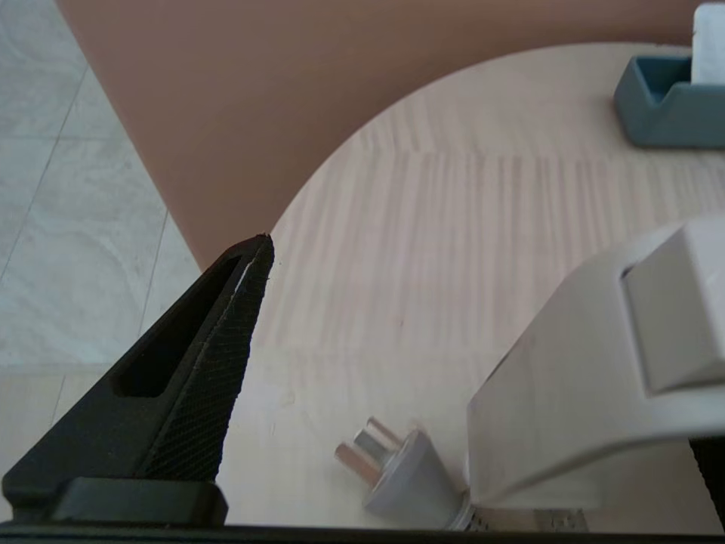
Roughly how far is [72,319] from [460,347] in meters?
1.04

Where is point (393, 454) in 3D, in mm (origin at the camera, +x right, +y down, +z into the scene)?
(12, 72, 194)

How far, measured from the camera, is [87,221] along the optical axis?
1.18 m

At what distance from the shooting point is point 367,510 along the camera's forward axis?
8.04 inches

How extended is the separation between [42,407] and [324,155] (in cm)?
81.7

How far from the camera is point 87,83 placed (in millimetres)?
1406

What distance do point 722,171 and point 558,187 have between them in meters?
0.12

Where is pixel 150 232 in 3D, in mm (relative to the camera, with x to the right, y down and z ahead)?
(-476, -90, 1170)

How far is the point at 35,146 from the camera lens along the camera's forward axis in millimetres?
1287

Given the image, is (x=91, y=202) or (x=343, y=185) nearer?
(x=343, y=185)

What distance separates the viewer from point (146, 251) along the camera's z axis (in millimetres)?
1143

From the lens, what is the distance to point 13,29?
1499mm

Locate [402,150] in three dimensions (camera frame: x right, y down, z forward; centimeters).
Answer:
(2.5, -7.5, 30.6)

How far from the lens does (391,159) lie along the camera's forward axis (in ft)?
0.99

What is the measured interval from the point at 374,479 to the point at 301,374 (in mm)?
64

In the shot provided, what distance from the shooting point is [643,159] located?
1.032ft

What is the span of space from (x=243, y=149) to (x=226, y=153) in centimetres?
1.9

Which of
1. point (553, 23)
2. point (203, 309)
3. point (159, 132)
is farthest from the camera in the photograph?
point (159, 132)

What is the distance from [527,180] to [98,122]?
4.355 feet

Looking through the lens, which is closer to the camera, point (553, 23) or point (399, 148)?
point (399, 148)

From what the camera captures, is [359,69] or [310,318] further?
[359,69]

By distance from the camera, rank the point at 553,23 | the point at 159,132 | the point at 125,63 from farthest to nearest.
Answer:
the point at 159,132
the point at 125,63
the point at 553,23

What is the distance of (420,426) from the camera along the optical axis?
0.725ft
